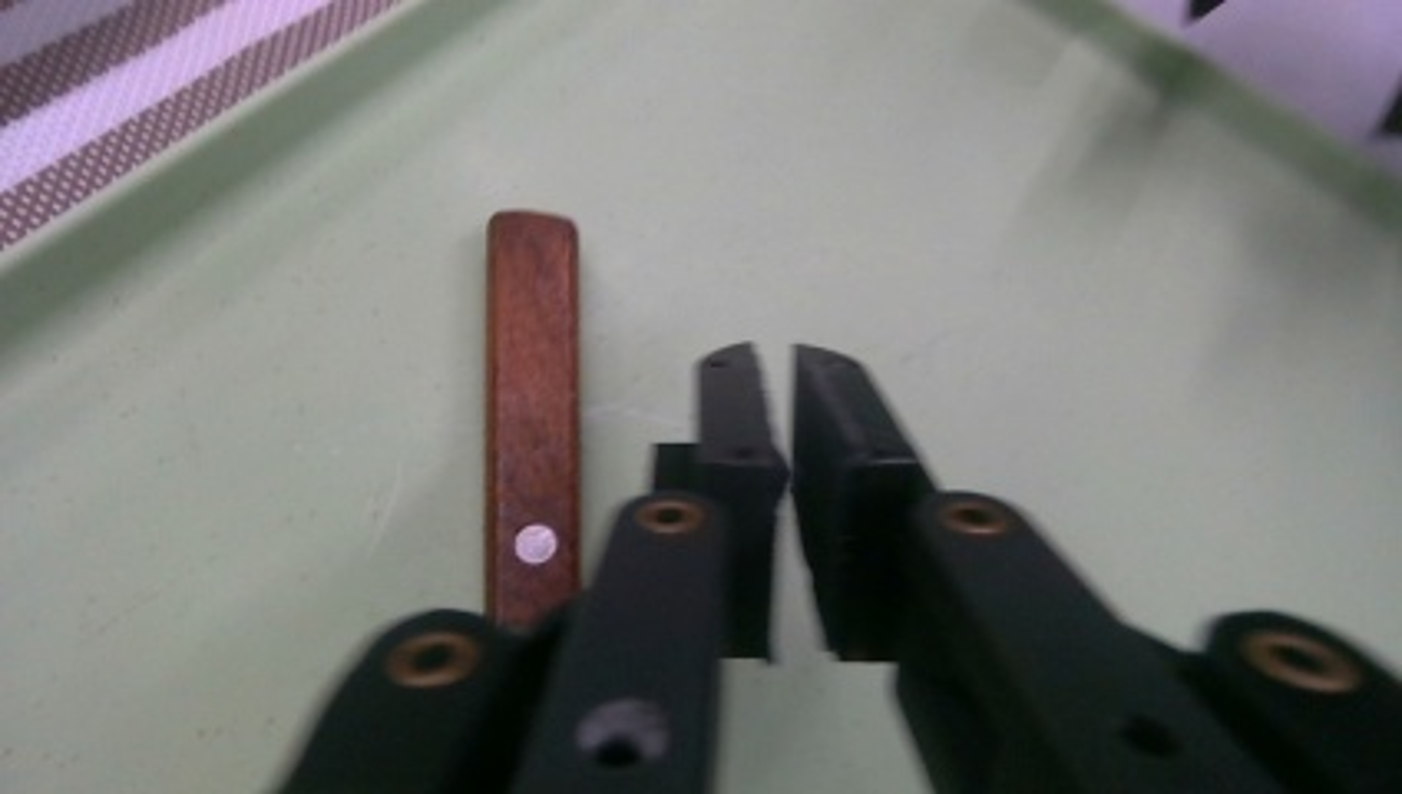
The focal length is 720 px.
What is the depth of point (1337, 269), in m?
0.206
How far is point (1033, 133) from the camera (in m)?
0.200
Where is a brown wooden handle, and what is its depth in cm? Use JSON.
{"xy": [534, 239], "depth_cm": 13.0}
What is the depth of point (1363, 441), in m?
0.177
